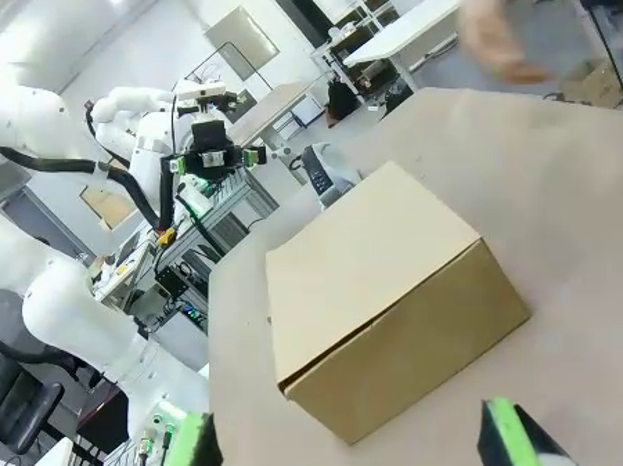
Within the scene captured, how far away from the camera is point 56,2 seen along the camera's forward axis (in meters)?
3.32

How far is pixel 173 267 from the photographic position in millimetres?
2316

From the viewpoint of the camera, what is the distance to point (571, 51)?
9.350ft

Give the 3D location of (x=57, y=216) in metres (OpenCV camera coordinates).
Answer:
(-3.149, -0.251, 5.664)

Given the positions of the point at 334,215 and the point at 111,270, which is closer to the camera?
the point at 334,215

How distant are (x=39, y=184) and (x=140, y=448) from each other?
5.69m

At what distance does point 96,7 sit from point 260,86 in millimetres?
2264

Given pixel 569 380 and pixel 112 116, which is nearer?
pixel 569 380

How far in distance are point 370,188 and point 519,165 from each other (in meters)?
0.18

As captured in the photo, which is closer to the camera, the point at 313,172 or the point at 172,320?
the point at 313,172

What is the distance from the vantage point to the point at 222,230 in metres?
2.43

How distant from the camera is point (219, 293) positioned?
875mm

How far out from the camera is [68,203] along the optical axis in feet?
18.59

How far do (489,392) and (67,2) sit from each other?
4341mm

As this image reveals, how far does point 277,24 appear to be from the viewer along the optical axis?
5.73 m

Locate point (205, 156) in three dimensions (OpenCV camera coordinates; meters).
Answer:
(-0.154, -0.112, 0.711)

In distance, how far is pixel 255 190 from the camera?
2580 millimetres

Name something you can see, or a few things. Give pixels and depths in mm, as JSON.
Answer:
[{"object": "box", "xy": [388, 295], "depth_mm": 351}]
